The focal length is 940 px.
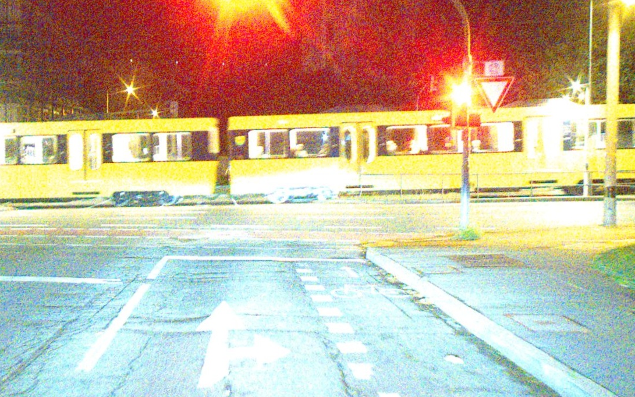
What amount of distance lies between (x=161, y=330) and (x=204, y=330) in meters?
0.40

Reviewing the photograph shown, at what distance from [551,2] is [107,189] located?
35.6 meters

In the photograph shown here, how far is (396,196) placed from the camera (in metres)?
35.7

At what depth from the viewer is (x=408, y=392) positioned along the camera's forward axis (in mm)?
6533

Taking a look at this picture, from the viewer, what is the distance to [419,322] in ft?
30.9

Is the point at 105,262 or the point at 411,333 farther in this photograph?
the point at 105,262

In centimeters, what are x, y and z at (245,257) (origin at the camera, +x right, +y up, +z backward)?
(-122, -96, -1590)

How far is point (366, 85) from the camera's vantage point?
7504 cm

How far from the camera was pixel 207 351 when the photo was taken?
25.1 ft

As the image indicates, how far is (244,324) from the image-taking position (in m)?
9.10

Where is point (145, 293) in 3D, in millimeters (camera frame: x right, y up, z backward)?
(-2039, -1077, -11046)

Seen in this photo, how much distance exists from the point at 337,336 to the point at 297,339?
431 millimetres

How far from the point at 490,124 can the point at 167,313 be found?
31735 mm

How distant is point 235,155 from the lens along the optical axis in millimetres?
37925

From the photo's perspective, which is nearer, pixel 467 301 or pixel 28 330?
pixel 28 330

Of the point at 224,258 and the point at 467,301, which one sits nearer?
the point at 467,301

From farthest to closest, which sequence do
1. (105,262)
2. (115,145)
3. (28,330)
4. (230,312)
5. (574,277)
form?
1. (115,145)
2. (105,262)
3. (574,277)
4. (230,312)
5. (28,330)

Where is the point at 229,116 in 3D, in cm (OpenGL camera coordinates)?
(-361, 319, -3809)

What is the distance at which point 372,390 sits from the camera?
6.54 m

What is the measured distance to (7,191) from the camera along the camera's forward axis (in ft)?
125

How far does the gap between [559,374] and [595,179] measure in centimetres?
3144

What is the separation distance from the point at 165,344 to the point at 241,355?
856mm

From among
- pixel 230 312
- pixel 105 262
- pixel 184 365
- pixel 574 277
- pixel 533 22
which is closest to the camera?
pixel 184 365
